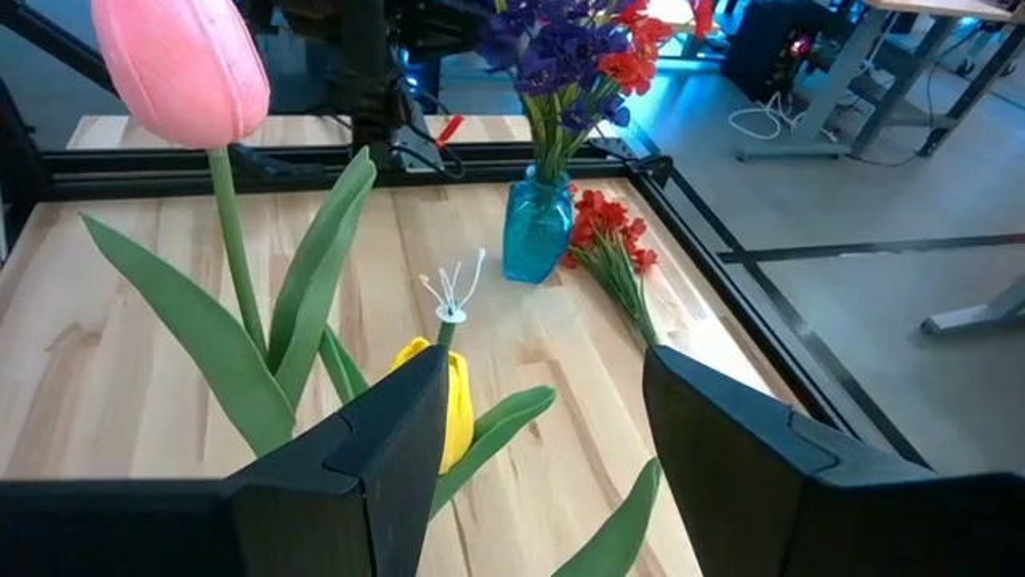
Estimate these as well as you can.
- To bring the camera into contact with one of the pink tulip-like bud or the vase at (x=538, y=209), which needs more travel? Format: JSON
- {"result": "the vase"}
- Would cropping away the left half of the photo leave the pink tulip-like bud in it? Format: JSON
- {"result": "no"}
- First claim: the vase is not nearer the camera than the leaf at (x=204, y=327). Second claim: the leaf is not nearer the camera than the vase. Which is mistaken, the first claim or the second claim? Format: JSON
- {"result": "the second claim"}
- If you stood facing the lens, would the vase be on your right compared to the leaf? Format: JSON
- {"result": "no"}
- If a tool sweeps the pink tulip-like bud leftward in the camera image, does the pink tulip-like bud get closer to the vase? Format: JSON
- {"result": "no"}
